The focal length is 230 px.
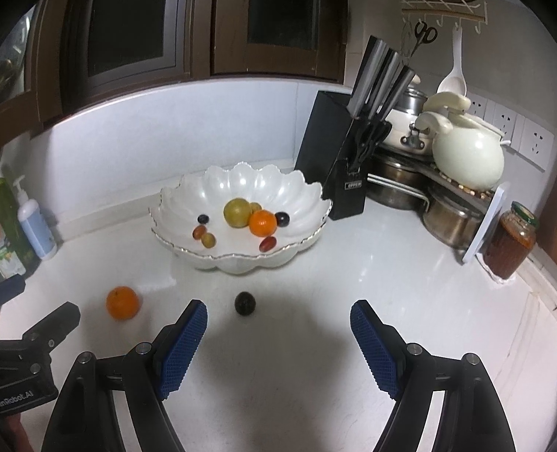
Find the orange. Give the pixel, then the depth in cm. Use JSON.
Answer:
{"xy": [123, 302], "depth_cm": 21.7}

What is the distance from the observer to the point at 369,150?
356 mm

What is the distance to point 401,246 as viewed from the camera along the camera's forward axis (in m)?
0.370

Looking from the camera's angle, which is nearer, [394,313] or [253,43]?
[394,313]

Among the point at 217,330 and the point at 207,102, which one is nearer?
the point at 217,330

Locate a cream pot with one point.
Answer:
(467, 155)

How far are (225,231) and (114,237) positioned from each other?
0.236m

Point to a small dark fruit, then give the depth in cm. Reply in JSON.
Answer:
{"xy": [245, 302], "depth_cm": 24.6}

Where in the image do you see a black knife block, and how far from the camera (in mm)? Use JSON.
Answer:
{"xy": [334, 159], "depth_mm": 369}

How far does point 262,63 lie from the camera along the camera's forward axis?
1.395ft

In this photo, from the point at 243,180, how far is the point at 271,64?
0.292 metres

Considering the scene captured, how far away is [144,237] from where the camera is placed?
1.208 feet

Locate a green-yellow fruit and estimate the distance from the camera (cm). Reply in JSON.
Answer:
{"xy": [238, 212], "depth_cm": 35.9}

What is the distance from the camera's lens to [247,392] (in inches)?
6.96

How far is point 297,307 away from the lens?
267 mm

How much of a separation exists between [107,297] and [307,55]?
0.639 meters

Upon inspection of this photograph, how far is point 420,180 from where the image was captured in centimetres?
42.0

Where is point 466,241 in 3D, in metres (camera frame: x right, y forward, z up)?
(0.391, 0.351, -0.026)

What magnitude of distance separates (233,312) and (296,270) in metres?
0.110

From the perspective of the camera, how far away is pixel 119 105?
0.295 metres

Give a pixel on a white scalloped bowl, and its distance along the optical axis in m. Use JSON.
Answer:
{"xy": [305, 203], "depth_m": 0.400}

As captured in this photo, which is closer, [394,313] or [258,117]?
[394,313]

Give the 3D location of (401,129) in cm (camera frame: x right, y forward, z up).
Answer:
(25.6, 39.6, 20.5)
